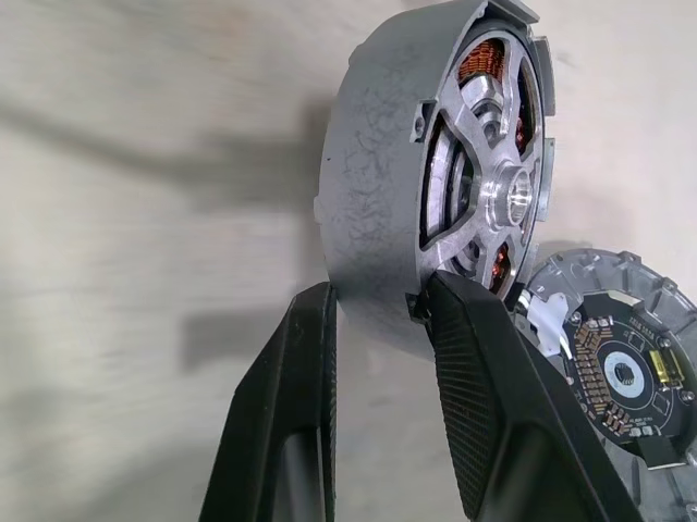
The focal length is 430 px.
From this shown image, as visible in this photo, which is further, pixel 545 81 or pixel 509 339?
pixel 545 81

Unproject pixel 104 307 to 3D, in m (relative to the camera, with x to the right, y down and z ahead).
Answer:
(-0.060, 0.011, 0.107)

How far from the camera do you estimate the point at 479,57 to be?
0.105 m

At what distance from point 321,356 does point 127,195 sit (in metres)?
0.075

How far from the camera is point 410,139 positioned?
3.22 inches

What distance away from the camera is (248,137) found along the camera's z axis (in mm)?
129

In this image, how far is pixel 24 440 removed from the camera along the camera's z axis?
0.097 m

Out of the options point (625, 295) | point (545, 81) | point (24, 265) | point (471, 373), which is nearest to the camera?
point (471, 373)

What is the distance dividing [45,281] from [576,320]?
167 mm

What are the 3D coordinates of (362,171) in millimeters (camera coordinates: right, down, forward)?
(4, -18, 87)

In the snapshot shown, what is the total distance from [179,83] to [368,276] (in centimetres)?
8.0

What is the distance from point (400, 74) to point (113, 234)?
8.0cm

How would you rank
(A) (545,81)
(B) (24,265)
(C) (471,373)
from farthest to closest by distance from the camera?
1. (A) (545,81)
2. (B) (24,265)
3. (C) (471,373)

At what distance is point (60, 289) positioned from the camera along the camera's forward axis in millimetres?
103

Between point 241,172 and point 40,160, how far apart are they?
0.162ft

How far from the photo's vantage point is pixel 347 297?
0.098 meters

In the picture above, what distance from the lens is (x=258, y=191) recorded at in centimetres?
12.9

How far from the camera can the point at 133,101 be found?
0.115 meters

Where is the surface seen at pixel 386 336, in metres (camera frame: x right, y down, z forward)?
(0.010, 0.018, 0.102)

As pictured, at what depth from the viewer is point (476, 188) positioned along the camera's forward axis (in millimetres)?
103

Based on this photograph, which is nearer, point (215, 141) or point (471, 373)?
point (471, 373)

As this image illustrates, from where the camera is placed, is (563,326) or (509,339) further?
(563,326)
